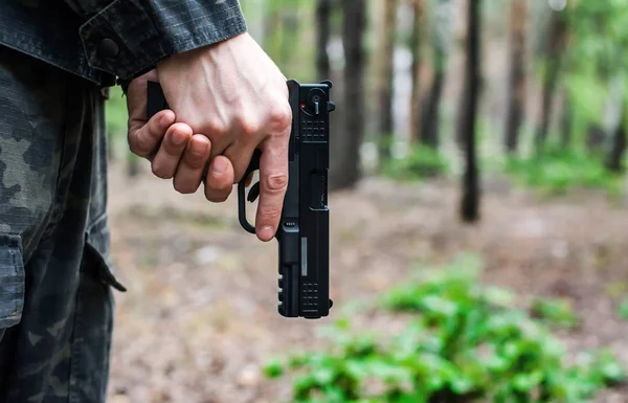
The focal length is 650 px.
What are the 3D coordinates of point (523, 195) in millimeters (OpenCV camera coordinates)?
(4243, -127, 13109)

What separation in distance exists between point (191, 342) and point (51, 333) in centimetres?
288

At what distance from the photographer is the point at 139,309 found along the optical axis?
4.80 m

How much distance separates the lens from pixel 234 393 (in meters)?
3.50

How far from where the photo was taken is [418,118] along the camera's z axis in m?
21.0

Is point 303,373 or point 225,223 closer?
point 303,373

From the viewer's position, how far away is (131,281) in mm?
5504

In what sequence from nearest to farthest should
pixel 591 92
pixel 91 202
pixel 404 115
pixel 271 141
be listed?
pixel 271 141, pixel 91 202, pixel 591 92, pixel 404 115

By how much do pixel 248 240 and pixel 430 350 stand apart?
14.7 feet

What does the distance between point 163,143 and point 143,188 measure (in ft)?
42.7

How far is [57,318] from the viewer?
53.5 inches

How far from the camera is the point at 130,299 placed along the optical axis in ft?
16.3

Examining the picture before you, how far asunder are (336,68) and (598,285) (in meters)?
16.2

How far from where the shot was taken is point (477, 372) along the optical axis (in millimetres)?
3098

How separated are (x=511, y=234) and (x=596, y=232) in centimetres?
118

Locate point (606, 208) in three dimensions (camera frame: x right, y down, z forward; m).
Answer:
(4.83, 0.12, 10.70)

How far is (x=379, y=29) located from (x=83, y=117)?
19519 mm

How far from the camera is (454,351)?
3355 millimetres

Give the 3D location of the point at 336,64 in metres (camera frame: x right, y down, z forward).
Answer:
(0.73, -4.42, 20.89)

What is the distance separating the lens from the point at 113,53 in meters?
1.16

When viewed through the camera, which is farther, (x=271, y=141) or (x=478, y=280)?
(x=478, y=280)

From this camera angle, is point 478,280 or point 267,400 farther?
point 478,280

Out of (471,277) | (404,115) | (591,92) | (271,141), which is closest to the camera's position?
(271,141)
